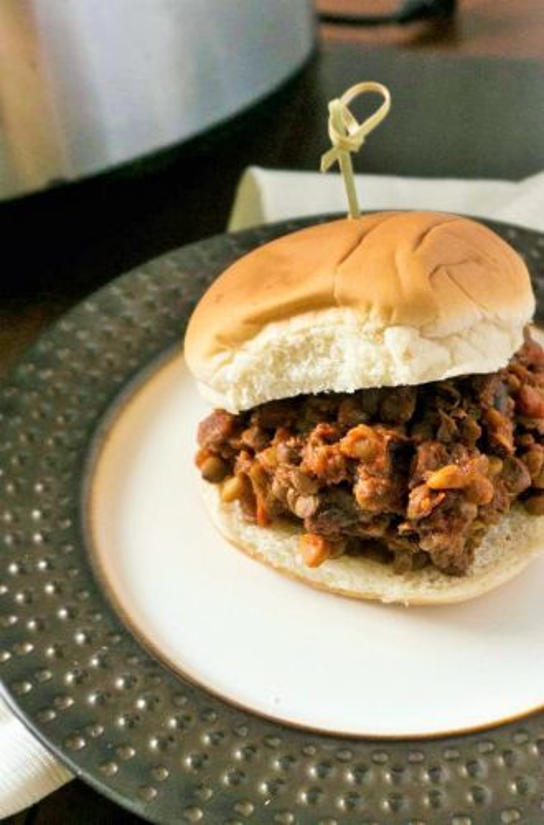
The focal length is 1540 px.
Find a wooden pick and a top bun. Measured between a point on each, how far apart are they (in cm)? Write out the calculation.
Wooden pick: at (351, 134), depth ≈ 44.1 cm
Top bun: at (360, 311), depth ≈ 43.0 cm
Gap in the image plane ≈ 5.1 cm
Depth gap = 44.1 - 43.0 = 1.1 cm
Total distance = √(gap in the image plane² + depth gap²) = √(5.1² + 1.1²) = 5.2 cm
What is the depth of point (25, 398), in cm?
51.9
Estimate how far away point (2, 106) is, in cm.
53.6
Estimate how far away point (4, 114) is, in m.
0.54
